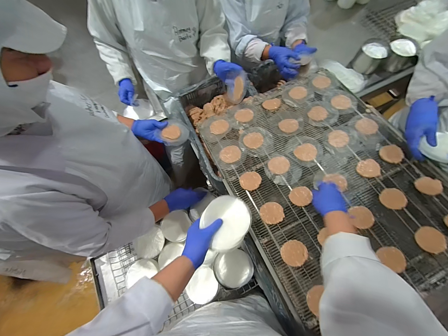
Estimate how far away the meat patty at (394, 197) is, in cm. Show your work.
Opposite edges: (378, 198), (407, 198)
True size ≈ 8.4 cm
Size in pixels = 407 - 378 = 29 px
Focal length ≈ 200 px
Depth = focal length * true size / size in pixels = 200 * 8.4 / 29 = 57.9 cm
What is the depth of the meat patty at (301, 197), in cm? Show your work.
Opposite edges: (288, 196), (312, 196)
True size ≈ 7.5 cm
Size in pixels = 312 - 288 = 24 px
Depth = focal length * true size / size in pixels = 200 * 7.5 / 24 = 62.5 cm
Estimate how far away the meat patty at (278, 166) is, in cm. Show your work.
Opposite edges: (267, 165), (290, 165)
True size ≈ 7.8 cm
Size in pixels = 290 - 267 = 23 px
Depth = focal length * true size / size in pixels = 200 * 7.8 / 23 = 67.8 cm
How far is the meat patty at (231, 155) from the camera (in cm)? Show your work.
Opposite edges: (219, 154), (241, 154)
True size ≈ 7.9 cm
Size in pixels = 241 - 219 = 22 px
Depth = focal length * true size / size in pixels = 200 * 7.9 / 22 = 71.8 cm
